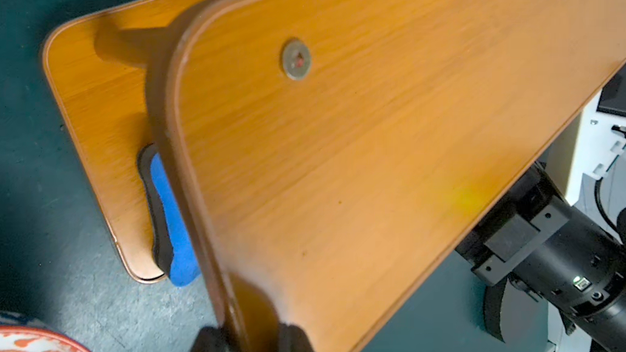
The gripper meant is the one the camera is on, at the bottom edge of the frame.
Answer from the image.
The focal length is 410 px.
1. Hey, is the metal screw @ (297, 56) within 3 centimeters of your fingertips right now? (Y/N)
N
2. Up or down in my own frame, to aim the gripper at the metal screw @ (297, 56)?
up
